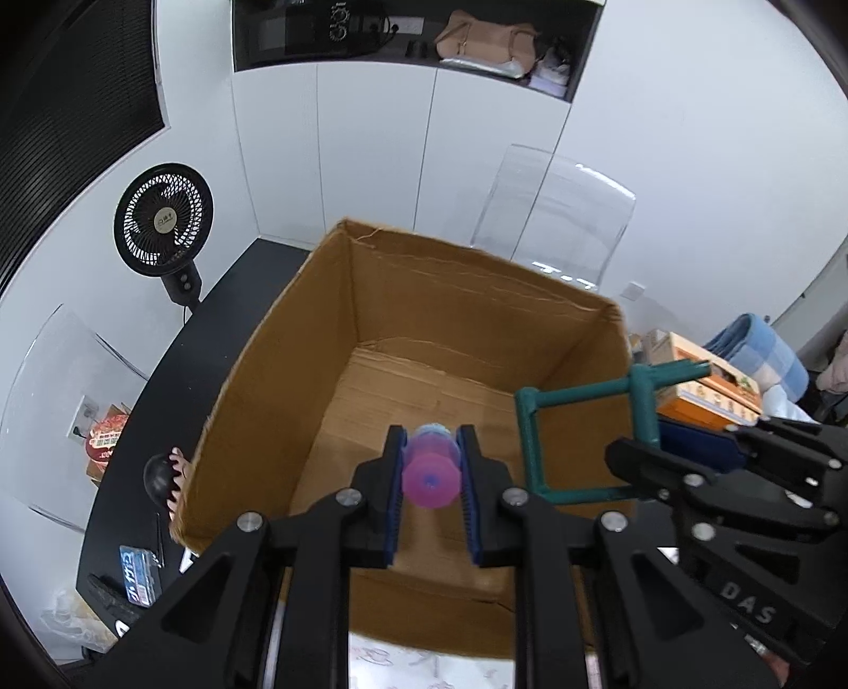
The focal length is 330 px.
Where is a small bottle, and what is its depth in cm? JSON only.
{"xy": [431, 469], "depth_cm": 9.1}
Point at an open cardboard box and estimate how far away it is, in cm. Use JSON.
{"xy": [297, 339], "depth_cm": 26.5}
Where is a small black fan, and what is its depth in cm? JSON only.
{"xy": [163, 220], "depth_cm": 43.2}
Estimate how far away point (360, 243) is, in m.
0.299
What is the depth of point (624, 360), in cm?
23.6
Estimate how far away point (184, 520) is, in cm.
13.3
